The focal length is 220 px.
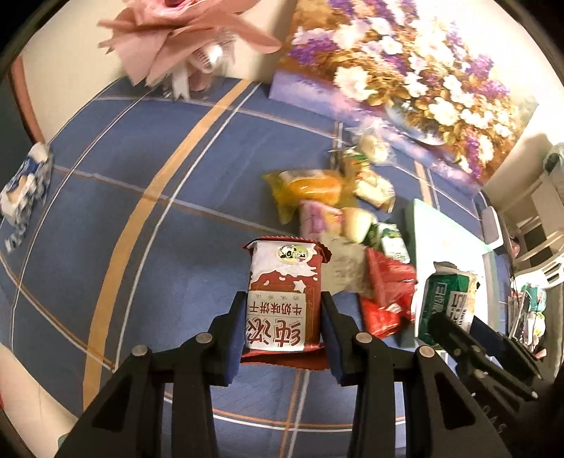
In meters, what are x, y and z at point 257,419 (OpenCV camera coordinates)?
(-0.024, 0.181, 0.166)

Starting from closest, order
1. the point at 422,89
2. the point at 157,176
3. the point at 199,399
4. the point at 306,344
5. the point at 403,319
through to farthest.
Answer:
the point at 199,399, the point at 306,344, the point at 403,319, the point at 157,176, the point at 422,89

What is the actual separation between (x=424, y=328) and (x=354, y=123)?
0.412 meters

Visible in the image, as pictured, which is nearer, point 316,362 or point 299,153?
point 316,362

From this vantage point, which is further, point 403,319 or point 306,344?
point 403,319

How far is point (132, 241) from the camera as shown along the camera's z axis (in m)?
0.213

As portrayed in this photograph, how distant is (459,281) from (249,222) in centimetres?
22.3

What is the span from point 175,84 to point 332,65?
0.292 meters

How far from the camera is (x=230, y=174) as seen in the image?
10.99 inches

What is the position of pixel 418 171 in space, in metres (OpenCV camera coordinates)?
(0.307, -0.158, 0.395)

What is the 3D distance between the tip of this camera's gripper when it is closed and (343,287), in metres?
0.093

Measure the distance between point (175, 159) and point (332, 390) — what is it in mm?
362

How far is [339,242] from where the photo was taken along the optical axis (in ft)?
0.707

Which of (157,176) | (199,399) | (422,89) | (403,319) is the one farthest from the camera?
(422,89)

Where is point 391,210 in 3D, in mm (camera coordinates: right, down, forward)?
(181, -52, 318)

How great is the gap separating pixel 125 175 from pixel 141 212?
0.079 m

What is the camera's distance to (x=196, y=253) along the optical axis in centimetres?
22.6

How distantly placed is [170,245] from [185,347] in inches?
7.14

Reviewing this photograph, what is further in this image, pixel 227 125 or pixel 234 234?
pixel 227 125

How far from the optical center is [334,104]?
14.47 inches

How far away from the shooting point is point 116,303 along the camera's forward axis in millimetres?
181

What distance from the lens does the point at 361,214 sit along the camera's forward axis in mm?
252

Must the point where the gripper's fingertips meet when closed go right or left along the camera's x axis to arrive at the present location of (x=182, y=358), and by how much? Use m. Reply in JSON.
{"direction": "left", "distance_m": 0.035}

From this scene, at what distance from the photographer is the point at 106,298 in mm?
179

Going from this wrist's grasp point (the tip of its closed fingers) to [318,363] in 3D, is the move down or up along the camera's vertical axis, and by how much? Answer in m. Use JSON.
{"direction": "down", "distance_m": 0.031}

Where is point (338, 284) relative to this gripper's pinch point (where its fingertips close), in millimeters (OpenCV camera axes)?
(55, 6, 70)

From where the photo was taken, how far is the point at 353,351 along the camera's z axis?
73 millimetres
